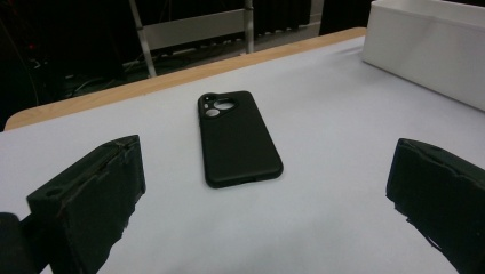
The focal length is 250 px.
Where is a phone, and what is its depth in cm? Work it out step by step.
Pixel: (241, 156)
Endpoints: (201, 142), (267, 131)
Apparent span = √((267 − 201)² + (142 − 131)²) = 67 px
Actual span ≈ 7.5 cm
Distance from the camera = focal length × actual span / apparent span = 250 × 7.5 / 67 = 28.0 cm
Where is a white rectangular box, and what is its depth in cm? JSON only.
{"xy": [424, 43], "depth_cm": 34.1}
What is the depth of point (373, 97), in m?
0.35
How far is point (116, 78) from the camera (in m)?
1.60
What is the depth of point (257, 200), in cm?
22.5
